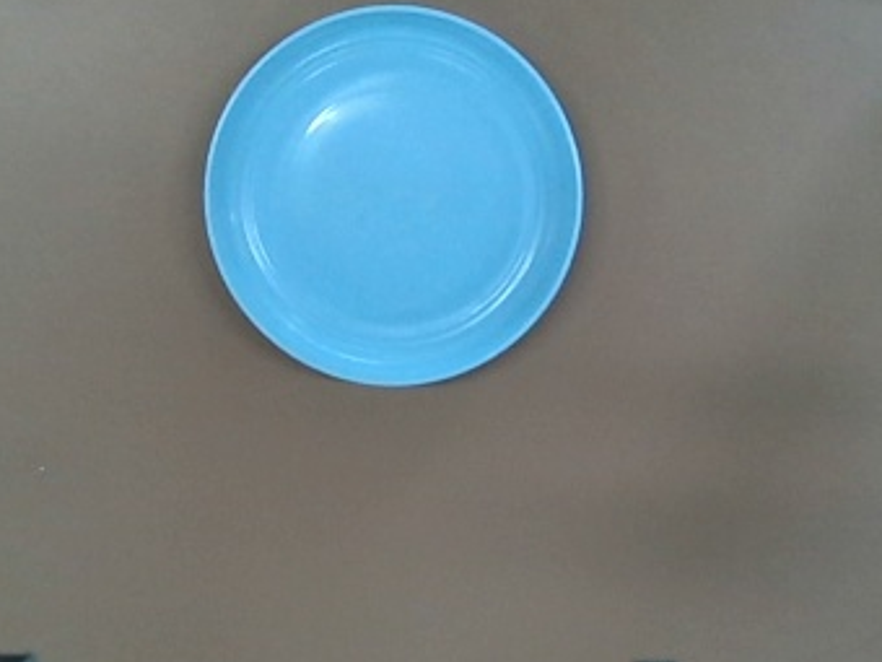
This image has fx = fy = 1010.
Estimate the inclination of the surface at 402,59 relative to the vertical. ~78°.
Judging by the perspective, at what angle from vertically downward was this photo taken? ~10°.
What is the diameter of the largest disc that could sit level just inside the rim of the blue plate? ~186 millimeters.
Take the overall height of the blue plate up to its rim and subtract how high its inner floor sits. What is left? ~13 millimeters.
